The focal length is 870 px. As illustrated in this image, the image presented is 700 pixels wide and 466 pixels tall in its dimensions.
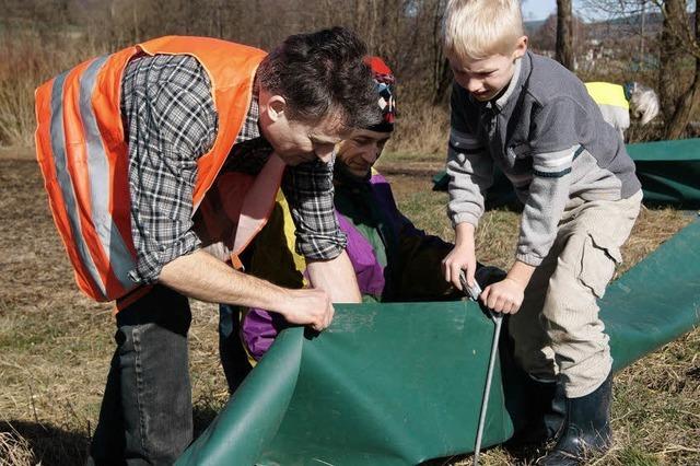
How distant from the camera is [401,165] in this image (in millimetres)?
10688

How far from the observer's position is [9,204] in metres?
7.99

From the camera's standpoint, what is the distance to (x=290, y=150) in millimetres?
2355

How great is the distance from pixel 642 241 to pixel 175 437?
417 cm

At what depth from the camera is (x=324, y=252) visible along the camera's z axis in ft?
9.15

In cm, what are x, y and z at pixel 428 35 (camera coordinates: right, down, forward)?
(151, -381, 1680)

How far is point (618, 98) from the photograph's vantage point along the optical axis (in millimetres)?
6926

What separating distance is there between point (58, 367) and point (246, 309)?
1.44 metres

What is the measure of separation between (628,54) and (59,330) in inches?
388

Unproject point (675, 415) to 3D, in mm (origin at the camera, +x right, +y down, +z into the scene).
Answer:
(1153, 645, 3086)

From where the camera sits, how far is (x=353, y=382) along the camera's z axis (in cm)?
247

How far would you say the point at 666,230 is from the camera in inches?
244

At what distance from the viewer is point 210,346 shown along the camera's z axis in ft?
14.2

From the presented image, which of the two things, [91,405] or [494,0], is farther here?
[91,405]

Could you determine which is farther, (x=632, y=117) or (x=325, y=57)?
(x=632, y=117)

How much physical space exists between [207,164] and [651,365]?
7.19ft

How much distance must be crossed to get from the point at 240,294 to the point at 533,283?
50.1 inches

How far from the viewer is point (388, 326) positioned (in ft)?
8.21

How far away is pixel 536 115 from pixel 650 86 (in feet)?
31.1

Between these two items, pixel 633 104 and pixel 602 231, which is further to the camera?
pixel 633 104

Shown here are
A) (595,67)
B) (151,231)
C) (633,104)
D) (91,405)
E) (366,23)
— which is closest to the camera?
(151,231)

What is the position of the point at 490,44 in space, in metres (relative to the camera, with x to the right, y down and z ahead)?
(0.41, -0.56, 2.56)

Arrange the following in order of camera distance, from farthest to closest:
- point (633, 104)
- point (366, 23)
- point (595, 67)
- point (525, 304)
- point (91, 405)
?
point (366, 23), point (595, 67), point (633, 104), point (91, 405), point (525, 304)
